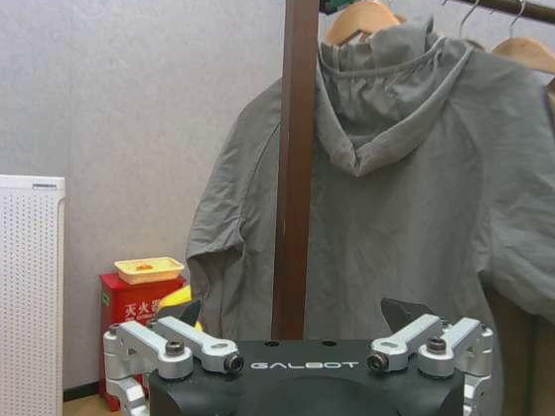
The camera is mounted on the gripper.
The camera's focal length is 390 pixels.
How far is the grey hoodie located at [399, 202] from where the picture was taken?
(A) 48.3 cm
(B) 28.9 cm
A
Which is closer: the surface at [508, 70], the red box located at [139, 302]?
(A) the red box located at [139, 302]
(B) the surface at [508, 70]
B
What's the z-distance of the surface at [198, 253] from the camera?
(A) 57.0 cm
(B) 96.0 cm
A
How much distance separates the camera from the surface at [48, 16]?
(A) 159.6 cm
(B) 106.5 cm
A
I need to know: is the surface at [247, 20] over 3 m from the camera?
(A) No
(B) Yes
A
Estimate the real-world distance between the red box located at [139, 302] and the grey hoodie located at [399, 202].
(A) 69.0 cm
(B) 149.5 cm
B
